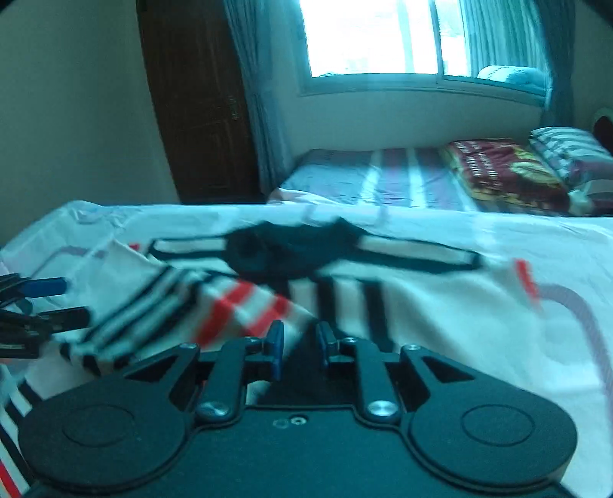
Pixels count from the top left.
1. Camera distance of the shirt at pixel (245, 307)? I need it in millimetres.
232
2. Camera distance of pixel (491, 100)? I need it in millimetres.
1194
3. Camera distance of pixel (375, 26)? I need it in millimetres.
1231
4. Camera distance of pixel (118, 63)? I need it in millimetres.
1355
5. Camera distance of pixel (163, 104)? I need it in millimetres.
1709
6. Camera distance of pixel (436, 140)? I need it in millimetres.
1437
